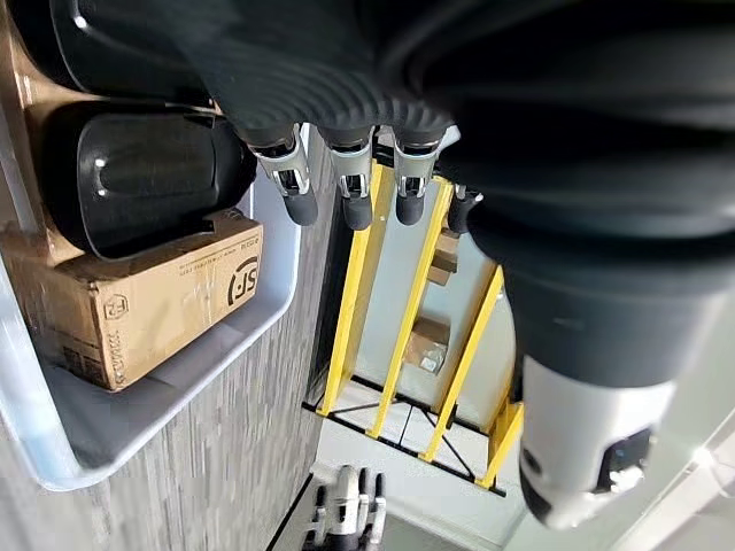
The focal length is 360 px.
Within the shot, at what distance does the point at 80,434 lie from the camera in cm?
38.7

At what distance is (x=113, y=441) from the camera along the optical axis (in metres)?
0.40

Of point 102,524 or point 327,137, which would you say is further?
point 102,524

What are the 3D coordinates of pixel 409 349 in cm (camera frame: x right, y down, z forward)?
(15.0, 23.5, 160.6)

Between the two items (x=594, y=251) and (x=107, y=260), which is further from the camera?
(x=107, y=260)

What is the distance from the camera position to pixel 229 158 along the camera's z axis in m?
0.51

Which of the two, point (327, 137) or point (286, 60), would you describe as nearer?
point (286, 60)

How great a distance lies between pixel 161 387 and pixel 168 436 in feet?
2.29

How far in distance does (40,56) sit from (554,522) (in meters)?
0.44

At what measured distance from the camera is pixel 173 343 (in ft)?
1.55

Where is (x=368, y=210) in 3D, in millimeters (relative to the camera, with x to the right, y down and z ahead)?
(-4, -46, 192)

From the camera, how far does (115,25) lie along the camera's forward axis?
0.31 m

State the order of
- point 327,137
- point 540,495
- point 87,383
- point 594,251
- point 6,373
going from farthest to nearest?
point 87,383, point 6,373, point 327,137, point 540,495, point 594,251

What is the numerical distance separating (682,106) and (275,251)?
62.2cm

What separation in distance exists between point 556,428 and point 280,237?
595 millimetres

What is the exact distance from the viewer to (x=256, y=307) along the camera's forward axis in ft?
2.04

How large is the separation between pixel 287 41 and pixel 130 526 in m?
1.32

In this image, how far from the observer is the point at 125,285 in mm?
379

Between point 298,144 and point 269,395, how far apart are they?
1467 mm

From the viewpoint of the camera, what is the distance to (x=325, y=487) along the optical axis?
0.33m

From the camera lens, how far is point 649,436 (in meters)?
0.06

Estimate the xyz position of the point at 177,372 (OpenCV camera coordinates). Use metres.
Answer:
(-0.263, 0.100, 0.479)

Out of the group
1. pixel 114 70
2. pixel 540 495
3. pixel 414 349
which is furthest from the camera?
pixel 414 349
